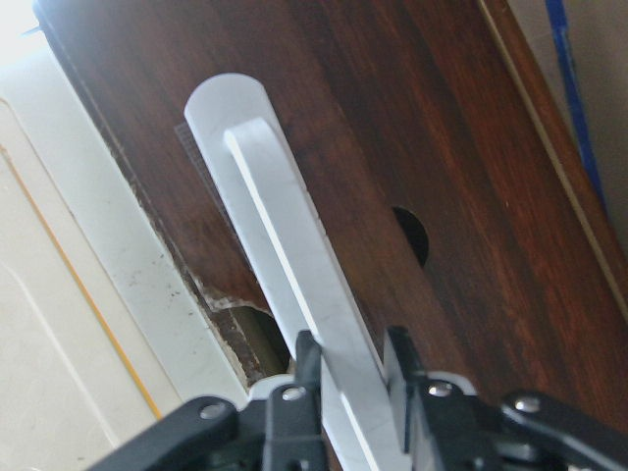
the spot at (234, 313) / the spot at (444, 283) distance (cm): 10
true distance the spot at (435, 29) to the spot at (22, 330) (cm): 24
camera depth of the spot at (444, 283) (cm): 23
